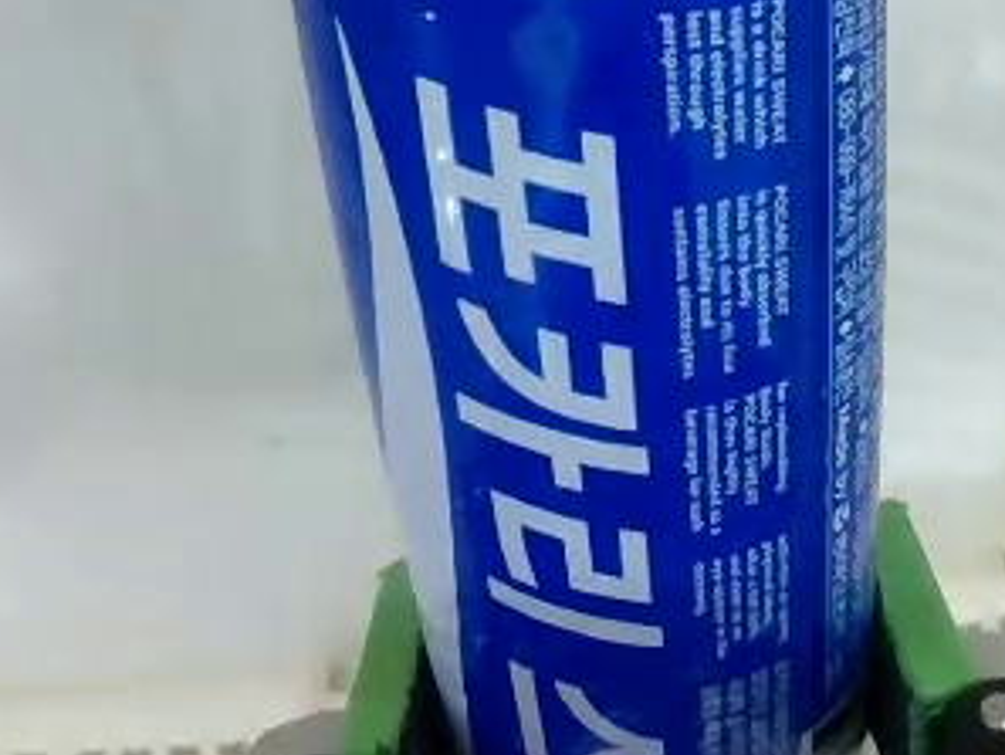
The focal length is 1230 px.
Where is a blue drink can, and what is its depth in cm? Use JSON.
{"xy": [597, 35], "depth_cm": 8.3}
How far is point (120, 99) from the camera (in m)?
0.218
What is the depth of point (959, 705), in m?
0.103
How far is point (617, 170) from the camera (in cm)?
8.7
